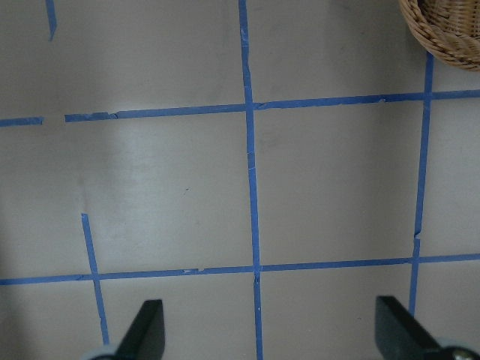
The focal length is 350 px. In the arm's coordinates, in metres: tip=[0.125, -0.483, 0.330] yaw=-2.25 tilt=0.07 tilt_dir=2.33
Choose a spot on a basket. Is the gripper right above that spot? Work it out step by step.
Basket: pixel (445, 25)
Going straight down, the gripper lands at: (252, 178)
Offset right in the picture: about 0.239 m
Offset up in the picture: about 0.191 m
Picture right, in the arm's axes = (cos(yaw), sin(yaw)) = (cos(-2.25), sin(-2.25)) = (-0.628, -0.778)
Picture up, in the arm's axes = (-sin(yaw), cos(yaw)) = (0.778, -0.628)
Move = offset right * picture right + offset up * picture up = 0.239 * (-0.628, -0.778) + 0.191 * (0.778, -0.628) = (-0.001, -0.306) m
Target = tip + move = (0.125, -0.483) + (-0.001, -0.306) = (0.124, -0.789) m
Length of the move = sqrt((-0.001)^2 + (-0.306)^2) = 0.306 m
Lined up (within 0.02 m)? 0.306 >= 0.02, so no
